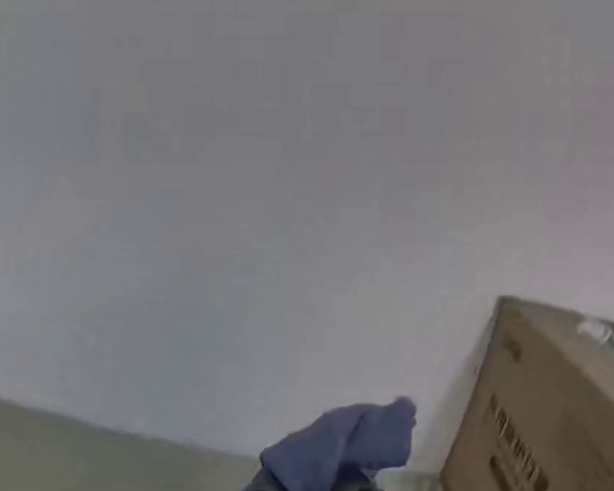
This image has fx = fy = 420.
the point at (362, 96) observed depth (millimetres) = 761
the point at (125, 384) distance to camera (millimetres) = 903
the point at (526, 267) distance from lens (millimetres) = 817
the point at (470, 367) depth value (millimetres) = 870
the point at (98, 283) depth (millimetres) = 855
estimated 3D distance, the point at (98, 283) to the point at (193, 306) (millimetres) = 231
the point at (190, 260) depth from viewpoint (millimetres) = 837
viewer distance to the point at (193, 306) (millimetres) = 858
